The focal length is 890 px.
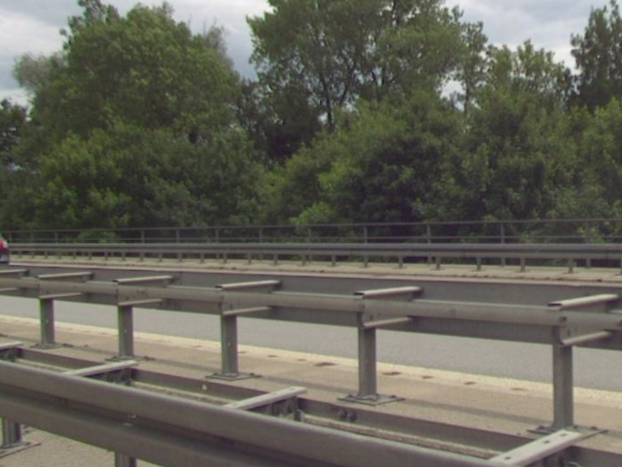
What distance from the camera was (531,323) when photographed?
4.60 m

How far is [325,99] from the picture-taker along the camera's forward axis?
257ft

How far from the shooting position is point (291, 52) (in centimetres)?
7436

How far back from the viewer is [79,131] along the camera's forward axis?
223 feet

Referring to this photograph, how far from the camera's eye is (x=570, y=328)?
4439mm

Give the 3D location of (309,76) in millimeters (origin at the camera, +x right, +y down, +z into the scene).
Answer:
(-38, -13047, 77248)

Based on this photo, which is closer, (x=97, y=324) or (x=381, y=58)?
(x=97, y=324)

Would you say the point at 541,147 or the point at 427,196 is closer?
the point at 541,147

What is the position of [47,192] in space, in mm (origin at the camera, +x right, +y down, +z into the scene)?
(-18695, -2876, 67975)

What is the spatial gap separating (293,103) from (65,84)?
19.3 metres

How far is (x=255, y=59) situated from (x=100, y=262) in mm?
73658

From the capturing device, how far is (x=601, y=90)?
156 feet

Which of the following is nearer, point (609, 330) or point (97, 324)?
point (609, 330)

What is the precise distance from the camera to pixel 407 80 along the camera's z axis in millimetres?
69400

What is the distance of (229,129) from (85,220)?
1637cm

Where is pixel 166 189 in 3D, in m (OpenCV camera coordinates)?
(-8.78, -2.66, 57.58)

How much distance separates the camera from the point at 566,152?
34.3m

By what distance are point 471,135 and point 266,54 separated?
4537 centimetres

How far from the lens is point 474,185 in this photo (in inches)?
1276

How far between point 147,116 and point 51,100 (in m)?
7.96

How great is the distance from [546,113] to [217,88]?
1376 inches

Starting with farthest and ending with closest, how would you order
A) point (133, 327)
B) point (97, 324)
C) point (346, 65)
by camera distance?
point (346, 65)
point (97, 324)
point (133, 327)

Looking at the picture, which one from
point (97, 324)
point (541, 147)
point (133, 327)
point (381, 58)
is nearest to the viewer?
point (133, 327)
